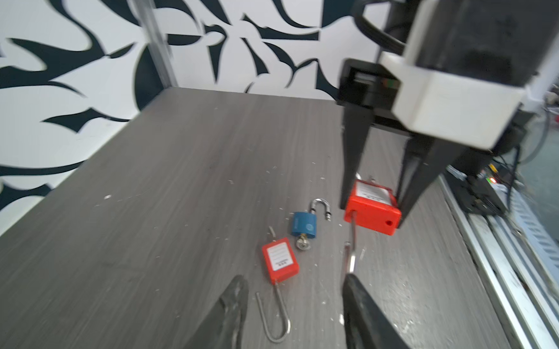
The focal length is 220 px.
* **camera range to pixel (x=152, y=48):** 65 cm
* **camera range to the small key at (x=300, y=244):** 33 cm
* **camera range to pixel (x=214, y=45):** 64 cm
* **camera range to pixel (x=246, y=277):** 30 cm
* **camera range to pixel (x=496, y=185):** 38 cm
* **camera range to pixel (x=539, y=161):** 42 cm
